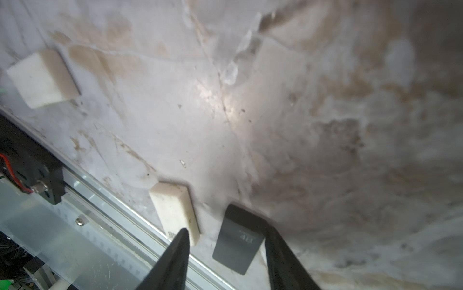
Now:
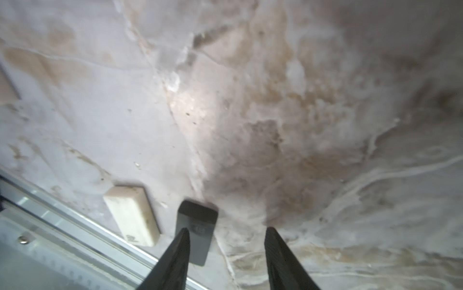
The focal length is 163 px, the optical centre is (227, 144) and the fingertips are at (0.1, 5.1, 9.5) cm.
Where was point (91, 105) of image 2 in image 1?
[143, 101]
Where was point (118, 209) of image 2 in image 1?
[162, 206]
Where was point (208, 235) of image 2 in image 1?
[255, 244]
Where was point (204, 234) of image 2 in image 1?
[250, 243]
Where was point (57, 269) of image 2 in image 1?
[105, 250]
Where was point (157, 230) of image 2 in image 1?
[198, 230]
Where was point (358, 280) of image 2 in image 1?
out of view
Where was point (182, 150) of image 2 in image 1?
[232, 150]
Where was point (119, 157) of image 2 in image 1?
[166, 154]
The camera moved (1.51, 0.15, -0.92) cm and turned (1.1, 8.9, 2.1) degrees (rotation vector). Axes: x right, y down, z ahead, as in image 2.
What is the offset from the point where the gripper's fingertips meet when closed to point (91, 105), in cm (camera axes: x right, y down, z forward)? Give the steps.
In image 1: (143, 101)
Lens distortion: small
Corrected for the turn = (143, 101) rotated by (-1.1, -8.9, -2.1) degrees = (107, 104)
Shift in x = 107 - 91 = 16 px
Pixels from centre = 107 - 227 = -120 px
Depth = (focal length * move right - pixels from centre * move ahead) / shift = (163 * 1.51 - (-120) * (-0.92)) / 16 = (246.13 - 110.4) / 16 = 135.73 / 16 = 8.5 cm
Right of the camera = (x - centre x) * depth / focal length = (91 - 227) * 8.5 / 163 = -7.1 cm
Down from the camera = (y - centre y) * depth / focal length = (105 - 144) * 8.5 / 163 = -2.0 cm
Offset = (right, down, depth) - fingertips = (-7.1, -2.0, 8.5) - (0.1, 5.1, 9.5) = (-7.2, -7.1, -1.0) cm
Would closing now pinch that exact spot? no
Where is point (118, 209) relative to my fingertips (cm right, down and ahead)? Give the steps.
In image 1: (162, 206)
Lens distortion: small
Corrected for the turn = (162, 206) rotated by (-1.1, -8.9, -2.1) degrees = (132, 218)
Shift in x = 132 - 118 = 14 px
Pixels from centre = 132 - 227 = -95 px
Depth = (focal length * move right - pixels from centre * move ahead) / shift = (163 * 1.51 - (-95) * (-0.92)) / 14 = (246.13 - 87.4) / 14 = 158.73 / 14 = 11.3 cm
Right of the camera ~ -7.6 cm
Down from the camera ~ 4.3 cm
Offset = (right, down, depth) - fingertips = (-7.6, 4.3, 11.3) - (0.1, 5.1, 9.5) = (-7.7, -0.8, 1.8) cm
Would closing now pinch that exact spot? no
